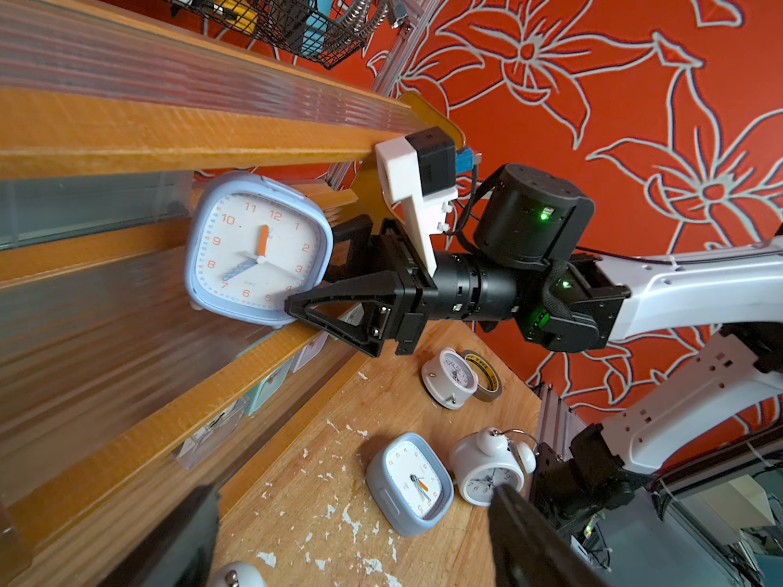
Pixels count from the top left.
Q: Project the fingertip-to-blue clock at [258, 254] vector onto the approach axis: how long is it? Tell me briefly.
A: 0.165 meters ahead.
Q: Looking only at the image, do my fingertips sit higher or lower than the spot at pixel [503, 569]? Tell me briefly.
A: The fingertips are higher in the image.
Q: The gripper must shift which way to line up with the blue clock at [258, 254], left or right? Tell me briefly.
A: Confirmed: left.
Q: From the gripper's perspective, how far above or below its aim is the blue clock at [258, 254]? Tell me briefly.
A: About 0.008 meters up.
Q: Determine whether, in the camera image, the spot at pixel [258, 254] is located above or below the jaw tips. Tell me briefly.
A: In the camera image, the spot at pixel [258, 254] is above the jaw tips.
